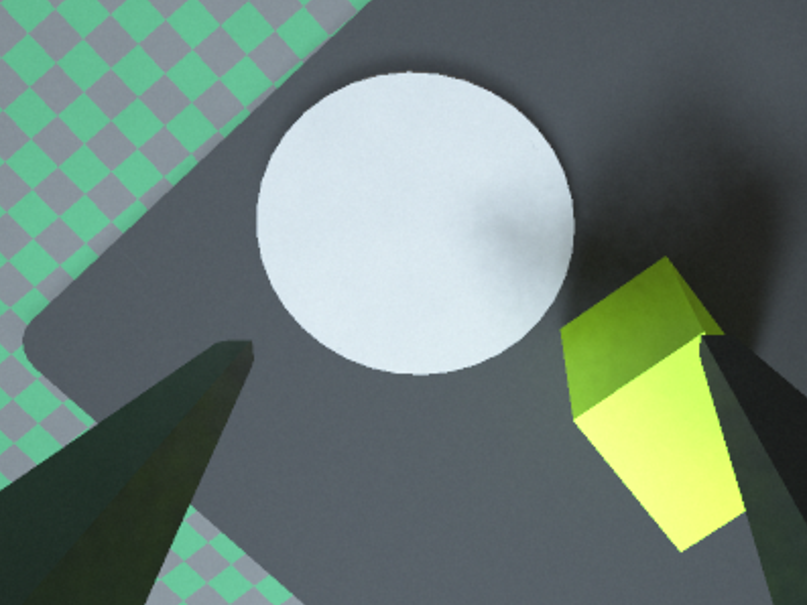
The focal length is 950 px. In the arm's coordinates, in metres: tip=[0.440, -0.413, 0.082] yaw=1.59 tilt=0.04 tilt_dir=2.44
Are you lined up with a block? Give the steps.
Block: pixel (653, 400)
Where the gripper would land: (486, 180)
Offset right in the picture ≈ 0.043 m
Offset up in the picture ≈ -0.046 m
Picture right, in the arm's axes = (cos(yaw), sin(yaw)) = (cos(1.59), sin(1.59)) = (-0.019, 1.000)
Picture up, in the arm's axes = (-sin(yaw), cos(yaw)) = (-1.000, -0.019)
Move = offset right × picture right + offset up × picture up = 0.043 × (-0.019, 1.000) + (-0.046) × (-1.000, -0.019) = (0.045, 0.044) m
Target = tip + move = (0.440, -0.413) + (0.045, 0.044) = (0.485, -0.369) m
Distance to move = √(0.045² + 0.044²) = 0.063 m
Lined up (within 0.02 m)? 0.063 ≥ 0.02, so no
